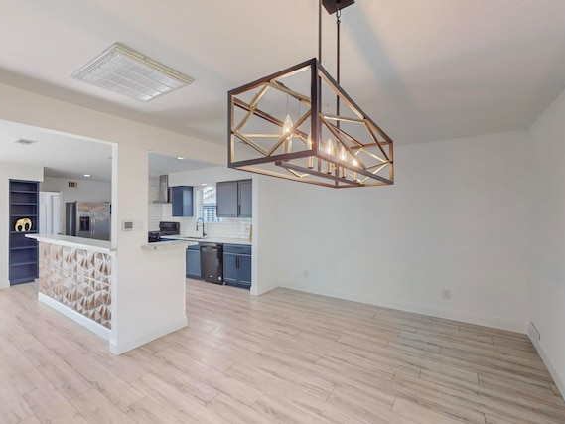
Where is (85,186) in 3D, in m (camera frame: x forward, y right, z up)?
(7.48, -5.45, 0.72)

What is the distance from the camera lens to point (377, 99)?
2267 millimetres

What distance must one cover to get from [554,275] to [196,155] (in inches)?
161

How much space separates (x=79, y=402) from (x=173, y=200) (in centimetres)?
506

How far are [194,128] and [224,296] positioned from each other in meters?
2.89

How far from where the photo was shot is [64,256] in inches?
157

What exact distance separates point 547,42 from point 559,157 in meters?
1.21

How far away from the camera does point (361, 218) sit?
417 cm

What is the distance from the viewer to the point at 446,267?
3518mm

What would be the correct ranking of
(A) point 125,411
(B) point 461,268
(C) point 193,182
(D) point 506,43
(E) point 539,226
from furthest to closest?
(C) point 193,182, (B) point 461,268, (E) point 539,226, (A) point 125,411, (D) point 506,43

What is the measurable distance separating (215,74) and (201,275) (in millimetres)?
4591

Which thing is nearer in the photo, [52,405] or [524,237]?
[52,405]

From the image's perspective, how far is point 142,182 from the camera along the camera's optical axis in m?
2.99

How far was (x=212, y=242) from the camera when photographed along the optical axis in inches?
214

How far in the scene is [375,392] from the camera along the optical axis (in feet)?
6.92

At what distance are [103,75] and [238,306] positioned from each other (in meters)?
3.36

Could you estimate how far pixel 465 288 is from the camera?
3.39m

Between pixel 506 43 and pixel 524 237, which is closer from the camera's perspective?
pixel 506 43

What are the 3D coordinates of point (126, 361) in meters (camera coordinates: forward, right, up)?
(2.63, -1.53, -1.48)

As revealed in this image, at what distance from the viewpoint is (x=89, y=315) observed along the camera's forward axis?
3381 mm

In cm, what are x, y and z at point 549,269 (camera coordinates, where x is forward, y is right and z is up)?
(237, 255, -55)

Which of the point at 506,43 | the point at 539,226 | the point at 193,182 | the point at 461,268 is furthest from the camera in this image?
the point at 193,182

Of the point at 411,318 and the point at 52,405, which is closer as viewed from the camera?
the point at 52,405
